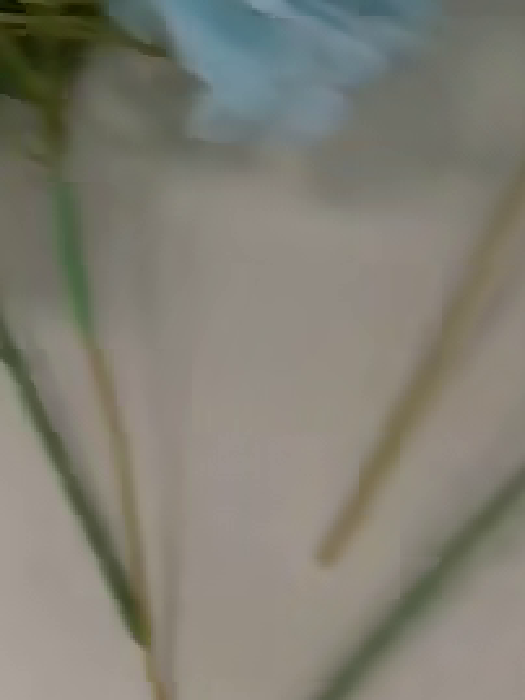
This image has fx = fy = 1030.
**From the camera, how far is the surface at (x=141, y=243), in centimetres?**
30.6 centimetres

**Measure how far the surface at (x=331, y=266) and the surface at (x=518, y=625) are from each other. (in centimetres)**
10.5 centimetres

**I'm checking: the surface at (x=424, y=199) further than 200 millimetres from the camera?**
yes

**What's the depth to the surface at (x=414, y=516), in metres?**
0.278 metres

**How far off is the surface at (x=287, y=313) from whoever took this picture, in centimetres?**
28.5 centimetres

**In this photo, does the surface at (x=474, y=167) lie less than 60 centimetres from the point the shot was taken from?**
yes

